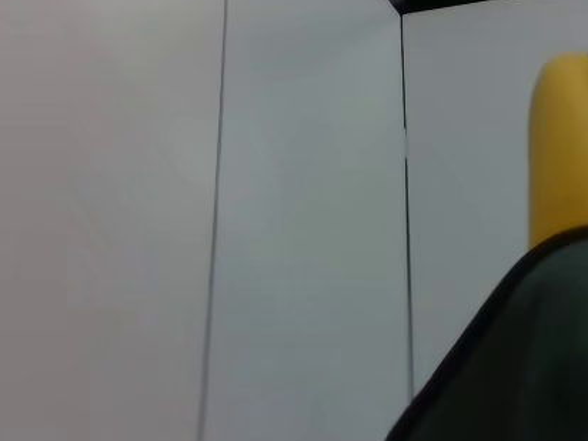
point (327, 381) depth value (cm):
74
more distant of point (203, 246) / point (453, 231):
point (453, 231)
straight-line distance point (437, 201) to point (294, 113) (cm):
29
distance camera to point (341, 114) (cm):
90
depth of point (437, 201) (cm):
102
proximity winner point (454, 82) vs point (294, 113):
point (294, 113)
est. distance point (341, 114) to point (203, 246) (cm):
33
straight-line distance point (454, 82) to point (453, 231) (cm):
22
